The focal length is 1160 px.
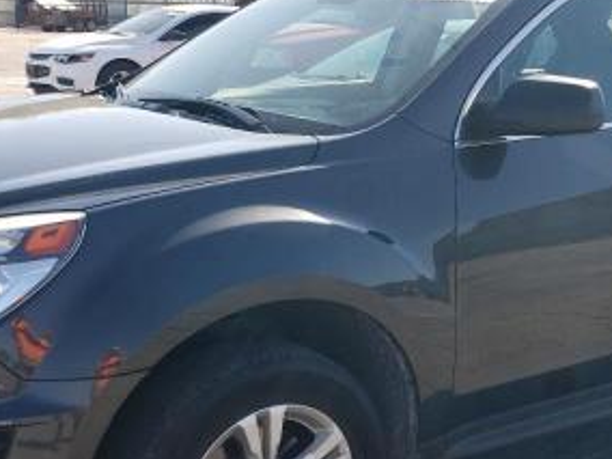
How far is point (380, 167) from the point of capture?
3288 millimetres

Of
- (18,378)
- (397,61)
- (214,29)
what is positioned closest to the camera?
(18,378)

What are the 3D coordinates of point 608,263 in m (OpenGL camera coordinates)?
(0.98, -0.11, -3.73)

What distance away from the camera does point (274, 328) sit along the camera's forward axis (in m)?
3.22

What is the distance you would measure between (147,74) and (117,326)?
5.99 ft

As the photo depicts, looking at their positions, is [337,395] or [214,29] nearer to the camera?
[337,395]

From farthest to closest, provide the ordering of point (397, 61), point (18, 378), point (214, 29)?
point (214, 29) → point (397, 61) → point (18, 378)

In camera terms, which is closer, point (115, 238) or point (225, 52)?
point (115, 238)

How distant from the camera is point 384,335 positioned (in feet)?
10.7

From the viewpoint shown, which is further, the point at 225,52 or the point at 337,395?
the point at 225,52

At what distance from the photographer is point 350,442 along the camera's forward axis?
3.20 m

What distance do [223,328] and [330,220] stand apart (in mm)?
410

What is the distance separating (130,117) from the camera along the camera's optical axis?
3697mm

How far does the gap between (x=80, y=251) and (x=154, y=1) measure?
52.8 metres

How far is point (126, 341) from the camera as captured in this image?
278 centimetres

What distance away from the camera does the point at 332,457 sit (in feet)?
10.5

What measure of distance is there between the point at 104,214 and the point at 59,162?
1.16ft

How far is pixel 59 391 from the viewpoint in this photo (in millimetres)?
2716

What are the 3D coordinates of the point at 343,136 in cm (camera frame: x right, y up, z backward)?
(11, 26, -332)

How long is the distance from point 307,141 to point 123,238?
67 cm

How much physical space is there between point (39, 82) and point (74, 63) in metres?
1.08

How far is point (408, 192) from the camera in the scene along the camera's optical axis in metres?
3.30

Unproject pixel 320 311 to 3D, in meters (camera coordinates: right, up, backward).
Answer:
(0.04, -0.23, -3.19)
